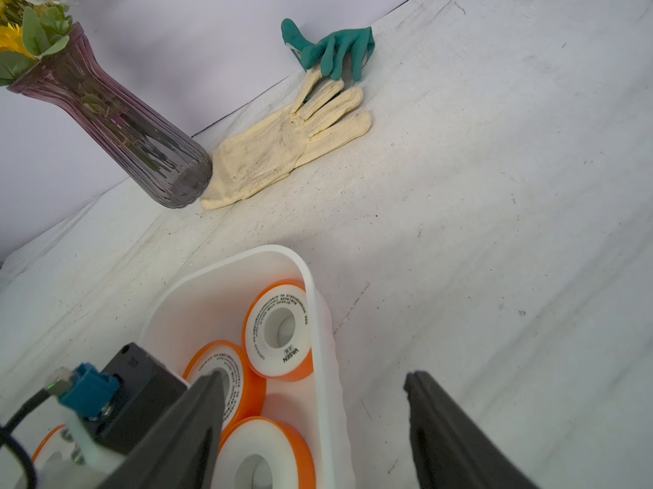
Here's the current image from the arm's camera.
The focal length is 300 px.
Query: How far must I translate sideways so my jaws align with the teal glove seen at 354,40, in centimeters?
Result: right: 5.6
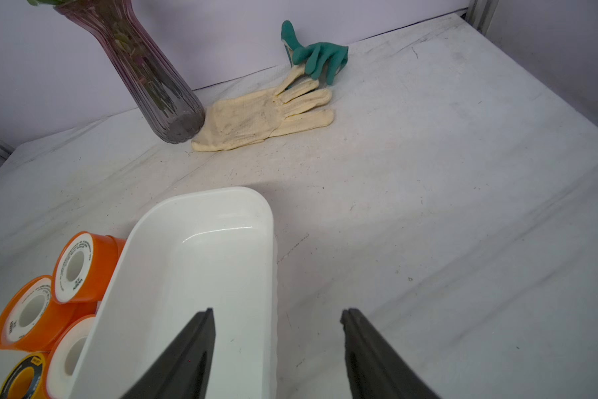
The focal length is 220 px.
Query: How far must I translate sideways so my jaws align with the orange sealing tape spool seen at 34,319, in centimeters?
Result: left: 27.2
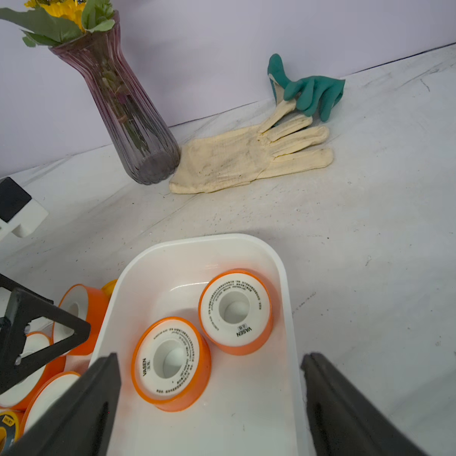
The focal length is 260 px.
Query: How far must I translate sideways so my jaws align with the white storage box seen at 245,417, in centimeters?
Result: right: 3.1
